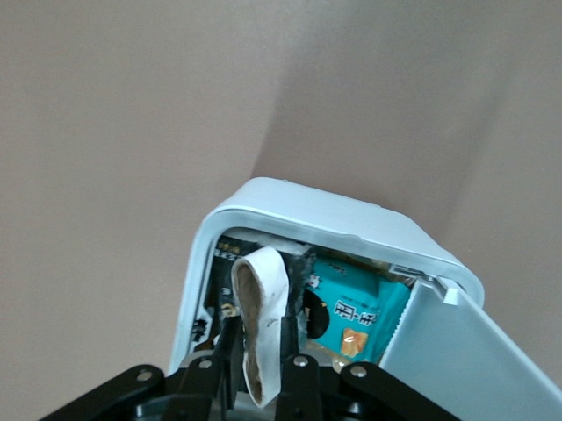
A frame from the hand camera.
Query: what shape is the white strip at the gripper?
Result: a bent, elongated loop
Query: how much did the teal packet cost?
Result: can't tell from the photo
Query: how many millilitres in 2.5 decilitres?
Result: 250 ml
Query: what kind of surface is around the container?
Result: plain, smooth beige-grey surface
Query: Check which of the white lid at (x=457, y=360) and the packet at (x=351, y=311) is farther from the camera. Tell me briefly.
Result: Farther: the packet
